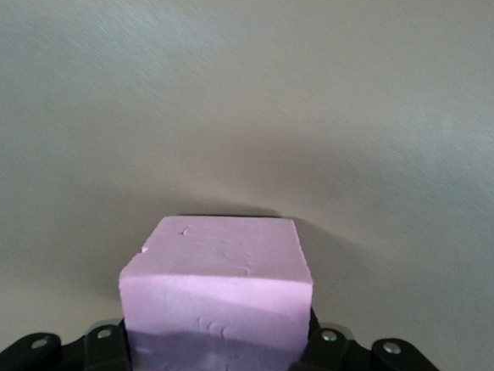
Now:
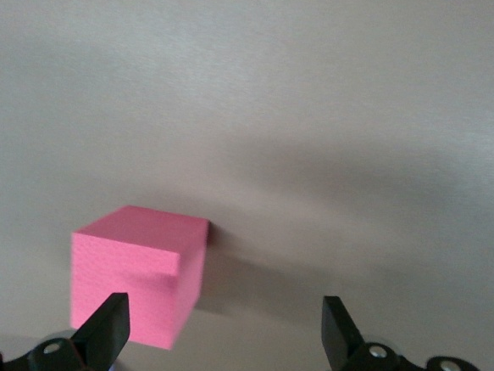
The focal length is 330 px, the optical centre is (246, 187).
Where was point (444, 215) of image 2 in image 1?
[61, 194]
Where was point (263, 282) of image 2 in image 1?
out of view
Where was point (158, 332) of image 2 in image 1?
out of view
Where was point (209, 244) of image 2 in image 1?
out of view
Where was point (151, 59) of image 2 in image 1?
out of view
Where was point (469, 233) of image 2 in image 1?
[93, 216]
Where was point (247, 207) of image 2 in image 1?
out of view
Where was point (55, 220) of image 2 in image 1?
out of view
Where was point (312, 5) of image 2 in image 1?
out of view
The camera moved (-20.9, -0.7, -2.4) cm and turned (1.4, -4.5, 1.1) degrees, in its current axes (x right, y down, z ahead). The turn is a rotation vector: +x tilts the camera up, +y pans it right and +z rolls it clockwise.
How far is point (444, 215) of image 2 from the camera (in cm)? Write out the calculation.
Same point in image 1: (61, 194)
Lens distortion: small
With the camera's turn undone = (61, 194) rotated by (-1.4, 4.5, -1.1) degrees = (94, 205)
Parallax in x = 94 - 444 = -350 px
Pixels from centre = 94 - 246 = -152 px
Depth = (focal length * move right - pixels from centre * move ahead) / parallax = (330 * (-20.9) - (-152) * (-2.4)) / (-350) = (-6897 - 364.8) / (-350) = -7261.8 / (-350) = 20.7 cm
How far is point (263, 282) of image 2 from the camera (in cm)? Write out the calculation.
Same point in image 1: out of view, so can't triangulate
Depth: about 23.0 cm
